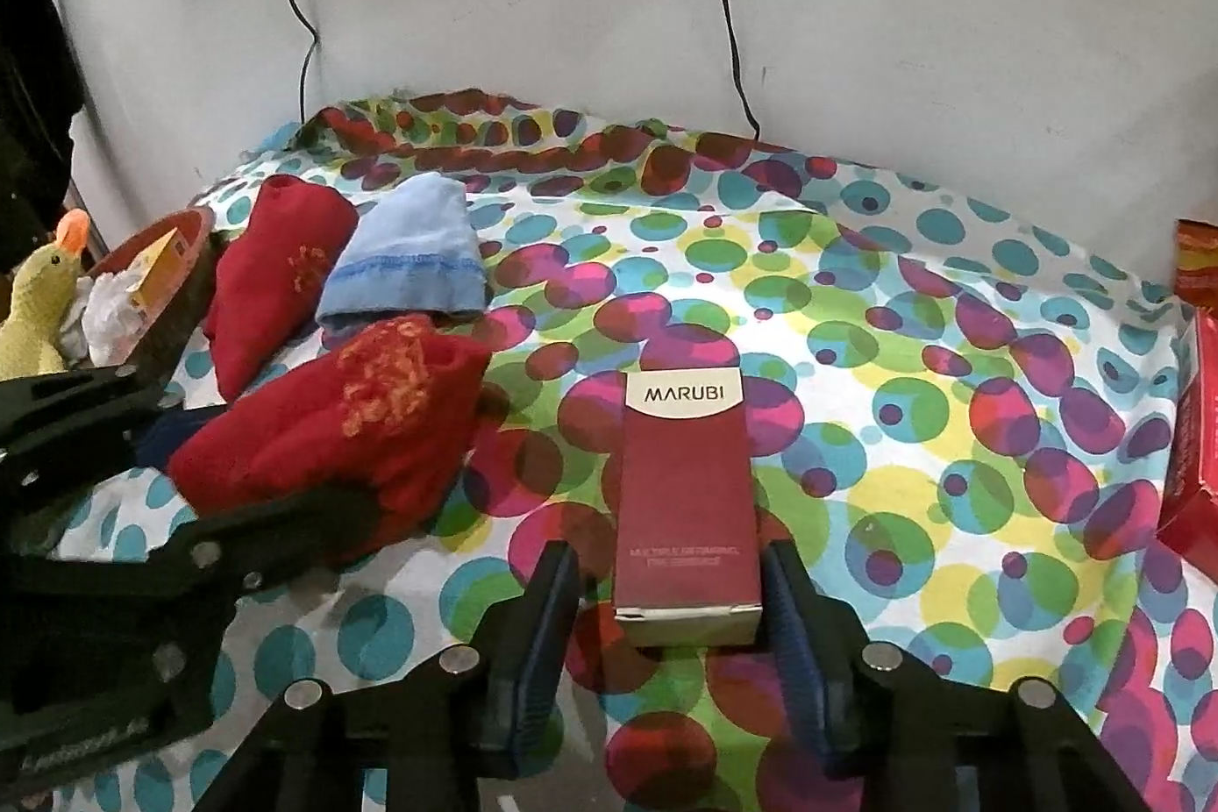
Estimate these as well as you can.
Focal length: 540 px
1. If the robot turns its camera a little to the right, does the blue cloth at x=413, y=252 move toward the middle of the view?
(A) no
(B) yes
A
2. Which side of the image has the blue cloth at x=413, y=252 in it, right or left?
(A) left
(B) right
A
